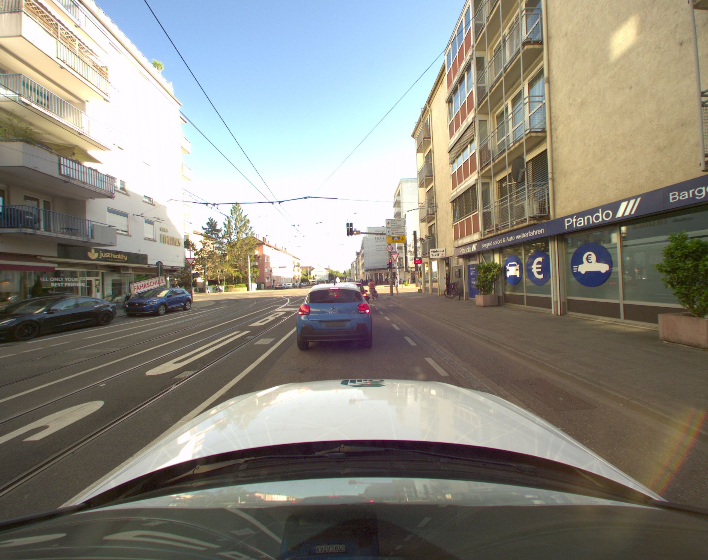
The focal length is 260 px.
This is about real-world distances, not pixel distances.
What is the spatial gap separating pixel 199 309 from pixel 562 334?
1934cm

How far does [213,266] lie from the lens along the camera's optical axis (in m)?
57.4

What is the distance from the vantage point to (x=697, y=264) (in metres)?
4.31

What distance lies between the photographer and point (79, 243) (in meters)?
14.0

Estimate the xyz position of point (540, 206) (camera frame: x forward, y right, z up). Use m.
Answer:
(8.67, 5.93, 2.34)

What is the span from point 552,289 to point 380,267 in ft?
216

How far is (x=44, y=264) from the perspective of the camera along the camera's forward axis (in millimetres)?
12334

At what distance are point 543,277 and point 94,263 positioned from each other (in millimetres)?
22983

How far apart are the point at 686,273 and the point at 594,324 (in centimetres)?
240

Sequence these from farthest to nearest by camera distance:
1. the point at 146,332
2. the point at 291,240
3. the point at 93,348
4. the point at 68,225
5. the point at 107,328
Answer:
the point at 291,240 → the point at 68,225 → the point at 107,328 → the point at 146,332 → the point at 93,348

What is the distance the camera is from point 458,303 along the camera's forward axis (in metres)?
13.0

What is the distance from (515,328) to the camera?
6789mm

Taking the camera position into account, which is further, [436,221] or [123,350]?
[436,221]

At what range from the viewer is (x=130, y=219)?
1841cm

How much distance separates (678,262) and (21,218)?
826 inches

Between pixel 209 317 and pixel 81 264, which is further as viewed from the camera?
pixel 81 264

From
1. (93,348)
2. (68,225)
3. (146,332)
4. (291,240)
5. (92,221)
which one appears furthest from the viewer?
(291,240)

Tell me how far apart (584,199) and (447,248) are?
1008 centimetres

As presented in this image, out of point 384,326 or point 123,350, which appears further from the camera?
point 384,326

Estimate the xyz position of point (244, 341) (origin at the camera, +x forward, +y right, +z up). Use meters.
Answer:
(6.95, -2.99, -1.63)

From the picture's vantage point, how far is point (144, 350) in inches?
251

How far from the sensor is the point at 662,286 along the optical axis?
4.94 m

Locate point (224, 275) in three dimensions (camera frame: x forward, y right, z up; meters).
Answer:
(68.53, -34.89, 0.76)
